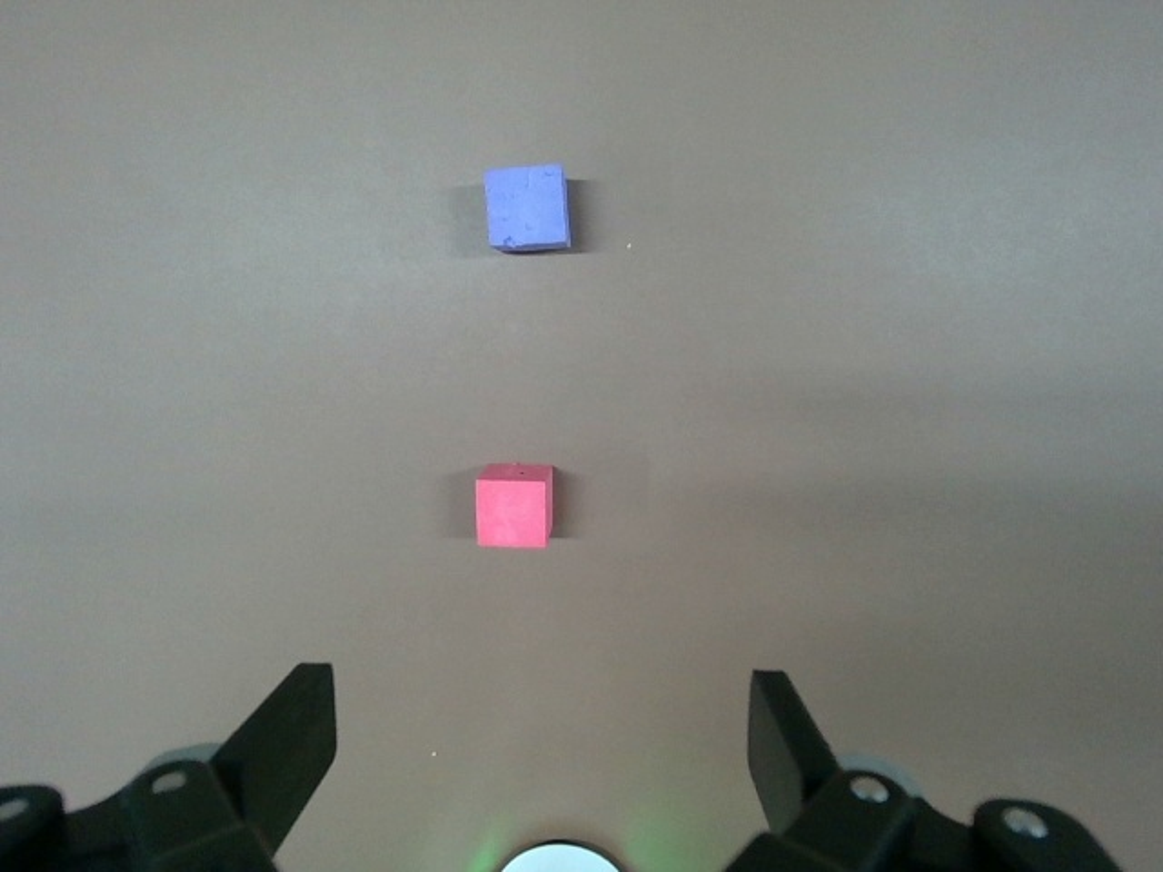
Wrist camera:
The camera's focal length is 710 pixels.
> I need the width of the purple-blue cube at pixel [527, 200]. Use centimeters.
6.3 cm
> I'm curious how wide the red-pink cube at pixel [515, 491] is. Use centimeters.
6.4 cm
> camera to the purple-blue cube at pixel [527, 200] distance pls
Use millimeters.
548 mm
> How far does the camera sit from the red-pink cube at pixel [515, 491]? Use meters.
0.593 m
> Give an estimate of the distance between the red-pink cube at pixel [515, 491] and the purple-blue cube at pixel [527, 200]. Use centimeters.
23.4 cm
